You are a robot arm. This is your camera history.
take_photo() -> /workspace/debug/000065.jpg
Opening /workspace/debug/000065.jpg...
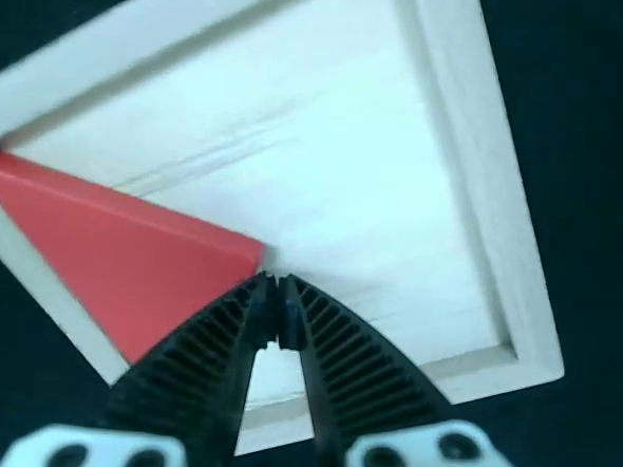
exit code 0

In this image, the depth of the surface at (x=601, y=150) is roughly 0.112 meters.
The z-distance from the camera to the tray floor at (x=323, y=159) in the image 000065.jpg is 0.115 meters.
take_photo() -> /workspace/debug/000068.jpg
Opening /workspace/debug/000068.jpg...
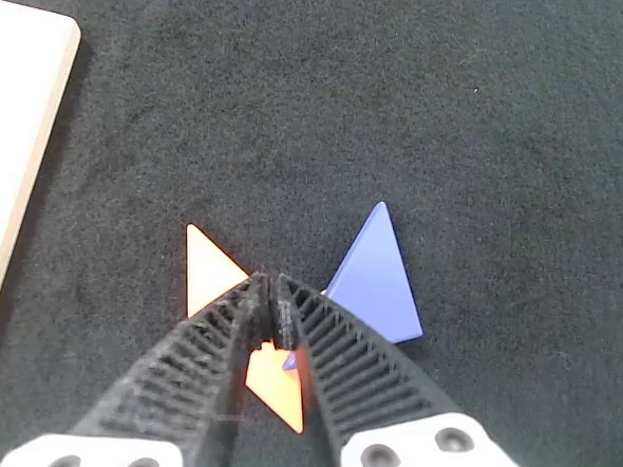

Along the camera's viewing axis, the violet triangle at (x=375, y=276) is 0.161 meters out.
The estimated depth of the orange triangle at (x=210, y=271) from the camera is 0.163 meters.
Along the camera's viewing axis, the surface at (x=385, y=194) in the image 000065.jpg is 0.119 meters out.
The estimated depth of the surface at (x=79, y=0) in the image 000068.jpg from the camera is 0.184 meters.
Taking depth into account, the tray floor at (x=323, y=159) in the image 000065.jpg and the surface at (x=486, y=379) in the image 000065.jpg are 0.085 meters apart.
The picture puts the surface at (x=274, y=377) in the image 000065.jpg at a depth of 0.147 meters.
